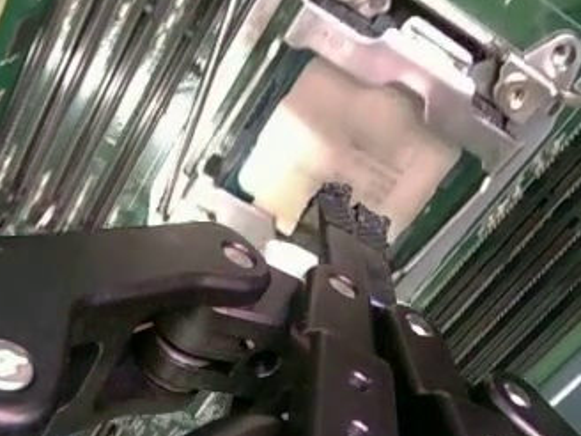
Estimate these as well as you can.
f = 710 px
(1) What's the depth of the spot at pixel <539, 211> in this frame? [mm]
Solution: About 181 mm
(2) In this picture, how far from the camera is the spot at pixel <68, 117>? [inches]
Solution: About 6.8 in
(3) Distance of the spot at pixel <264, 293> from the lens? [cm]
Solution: About 11.7 cm
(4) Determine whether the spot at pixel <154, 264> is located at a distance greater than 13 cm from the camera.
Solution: No
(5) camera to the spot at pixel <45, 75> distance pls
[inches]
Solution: About 6.6 in
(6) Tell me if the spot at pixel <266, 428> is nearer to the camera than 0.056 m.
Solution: No
